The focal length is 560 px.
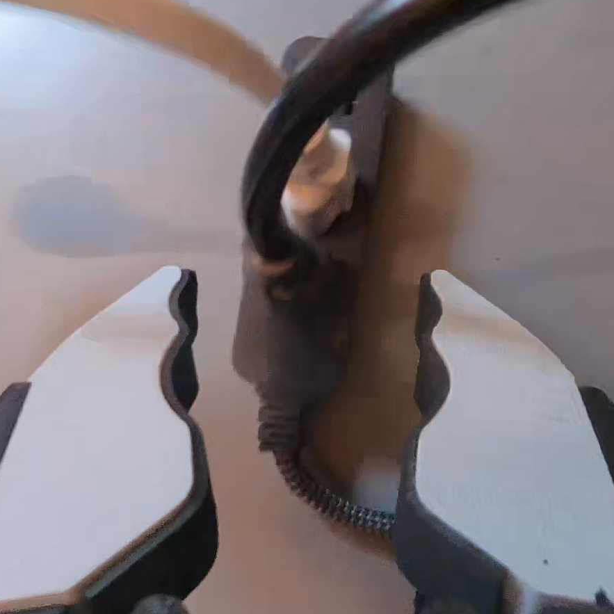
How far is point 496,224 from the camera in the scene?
20.7 centimetres

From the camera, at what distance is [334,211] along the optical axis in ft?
0.57

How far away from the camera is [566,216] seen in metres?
0.21

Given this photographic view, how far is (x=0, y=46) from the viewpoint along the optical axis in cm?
22.0

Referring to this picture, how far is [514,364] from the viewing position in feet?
0.32

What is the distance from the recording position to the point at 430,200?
0.21m

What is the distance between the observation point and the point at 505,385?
9.2 centimetres

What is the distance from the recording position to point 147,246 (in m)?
0.21
